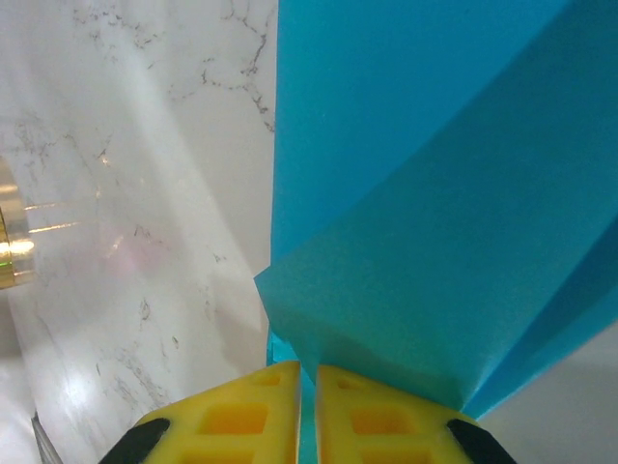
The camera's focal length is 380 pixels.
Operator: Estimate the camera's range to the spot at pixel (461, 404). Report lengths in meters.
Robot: 0.070
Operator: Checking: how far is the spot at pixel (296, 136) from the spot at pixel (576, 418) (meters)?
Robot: 0.069
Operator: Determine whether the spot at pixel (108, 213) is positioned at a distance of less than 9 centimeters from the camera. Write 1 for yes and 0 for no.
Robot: 0
